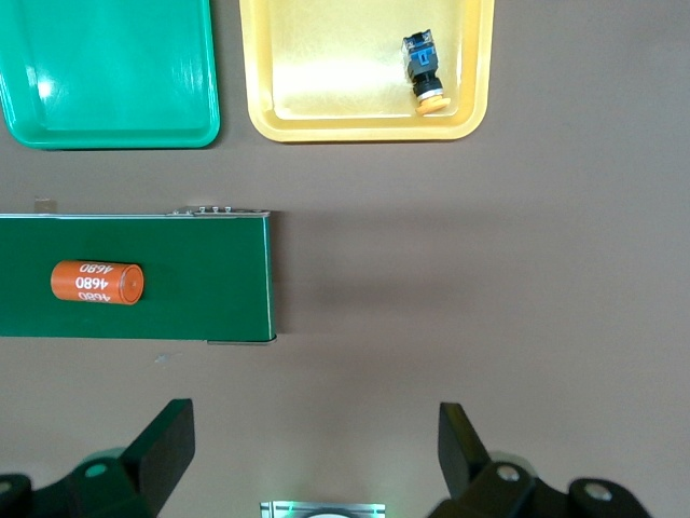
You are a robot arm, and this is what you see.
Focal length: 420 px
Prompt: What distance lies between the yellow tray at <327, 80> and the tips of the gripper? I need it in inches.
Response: approximately 16.3 inches

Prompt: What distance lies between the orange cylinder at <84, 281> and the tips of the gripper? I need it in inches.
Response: approximately 16.1 inches

